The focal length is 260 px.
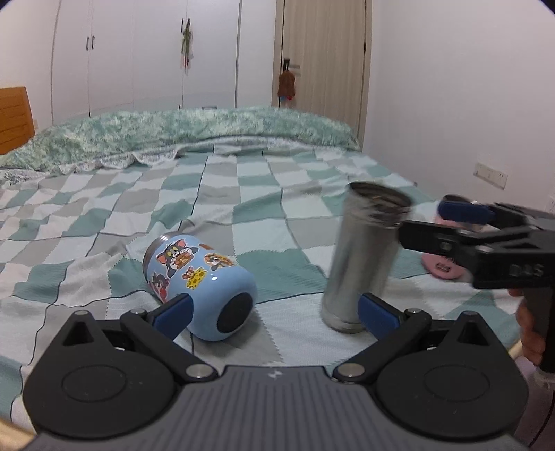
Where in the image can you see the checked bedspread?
(243,194)

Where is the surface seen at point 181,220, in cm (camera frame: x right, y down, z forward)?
(-16.2, -1.9, 42.5)

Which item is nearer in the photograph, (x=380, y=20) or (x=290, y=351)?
(x=290, y=351)

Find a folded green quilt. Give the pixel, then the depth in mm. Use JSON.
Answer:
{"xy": [173, 139], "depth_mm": 891}

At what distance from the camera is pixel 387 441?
3.4cm

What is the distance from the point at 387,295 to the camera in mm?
301

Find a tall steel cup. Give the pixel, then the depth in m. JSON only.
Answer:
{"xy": [364, 257], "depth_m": 0.212}

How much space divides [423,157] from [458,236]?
194.3 centimetres

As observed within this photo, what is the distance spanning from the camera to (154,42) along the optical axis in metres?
1.497

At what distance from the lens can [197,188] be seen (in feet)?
1.970

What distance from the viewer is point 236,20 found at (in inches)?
61.90

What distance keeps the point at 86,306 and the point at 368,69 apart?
8.679ft

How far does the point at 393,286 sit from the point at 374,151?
7.466ft

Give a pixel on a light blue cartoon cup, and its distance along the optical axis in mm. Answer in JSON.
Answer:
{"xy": [198, 278], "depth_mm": 217}

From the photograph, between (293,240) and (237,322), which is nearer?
(237,322)

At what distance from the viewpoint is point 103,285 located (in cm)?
26.8

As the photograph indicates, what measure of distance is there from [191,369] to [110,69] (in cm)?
240.1

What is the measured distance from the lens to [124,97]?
5.441 ft

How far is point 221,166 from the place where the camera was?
0.776 metres

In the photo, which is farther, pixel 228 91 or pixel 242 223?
pixel 228 91

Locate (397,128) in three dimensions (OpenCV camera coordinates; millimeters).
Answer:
(1023, -872, 1898)
